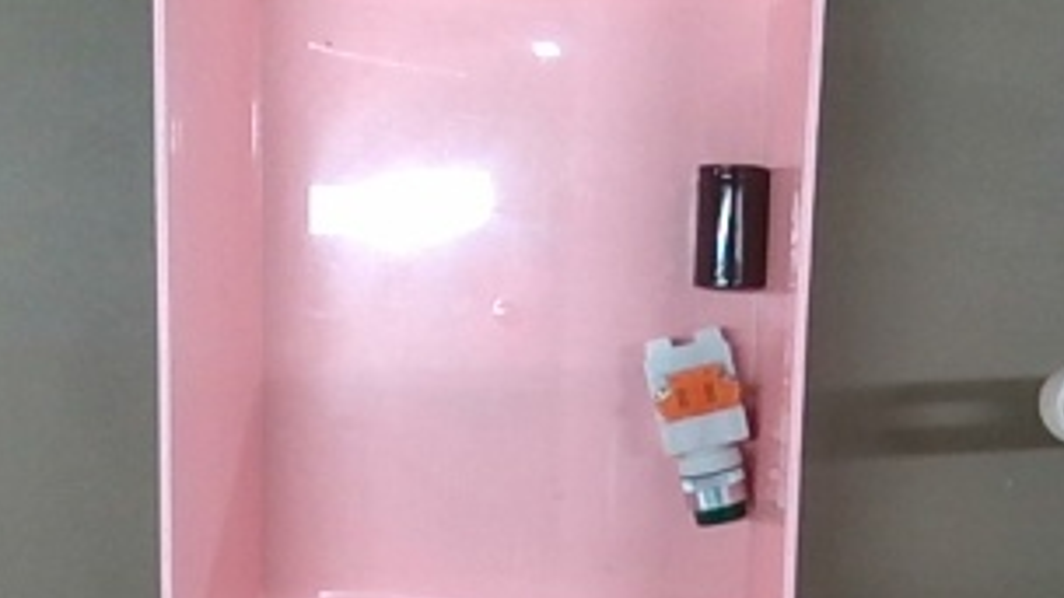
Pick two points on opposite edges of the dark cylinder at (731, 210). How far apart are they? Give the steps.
Physical size: about 5.1 cm
Edge pixels: (731, 166), (731, 288)
Size in pixels = 288 - 166 = 122 px
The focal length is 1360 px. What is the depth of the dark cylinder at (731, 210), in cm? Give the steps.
Depth = focal length * physical size / size in pixels = 1360 * 5.1 / 122 = 56.9 cm
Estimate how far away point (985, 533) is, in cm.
60.6
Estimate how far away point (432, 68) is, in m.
0.58
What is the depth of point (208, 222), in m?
0.54
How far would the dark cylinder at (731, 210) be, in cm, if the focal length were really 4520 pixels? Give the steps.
Depth = focal length * physical size / size in pixels = 4520 * 5.1 / 122 = 189.0 cm
